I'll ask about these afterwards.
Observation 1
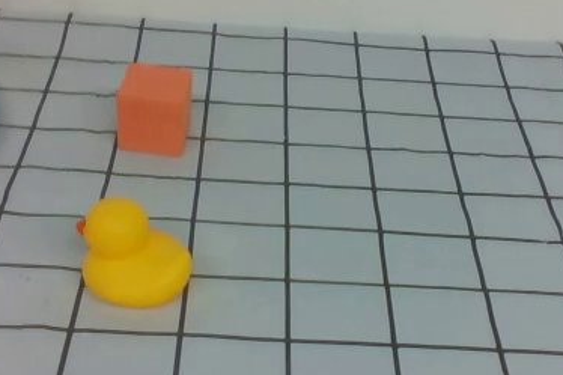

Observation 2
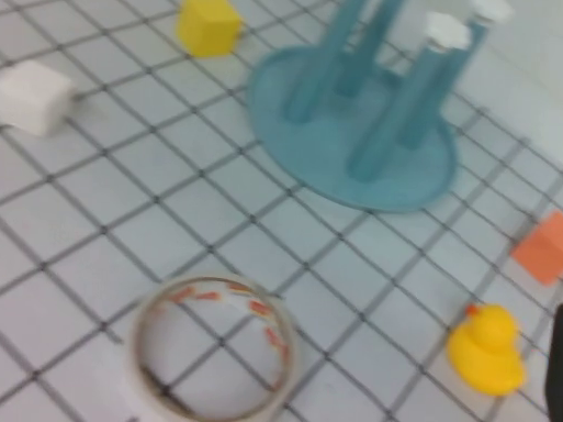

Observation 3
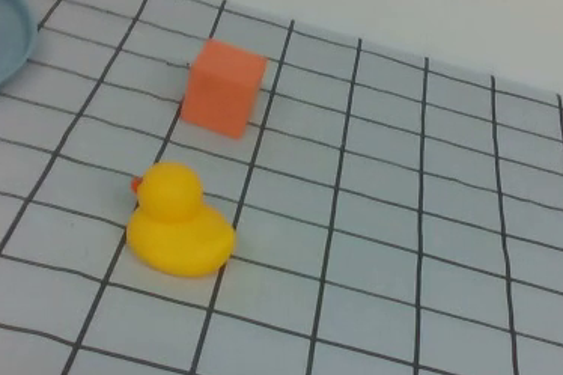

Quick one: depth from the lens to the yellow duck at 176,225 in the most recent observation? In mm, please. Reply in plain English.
The yellow duck at 176,225 in the most recent observation sits 404 millimetres from the camera.

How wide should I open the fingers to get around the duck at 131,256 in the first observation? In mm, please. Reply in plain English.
The width of the duck at 131,256 in the first observation is 46 millimetres.

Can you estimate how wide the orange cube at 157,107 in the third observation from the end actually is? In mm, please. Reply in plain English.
The physical width of the orange cube at 157,107 in the third observation from the end comes out to 40 millimetres.

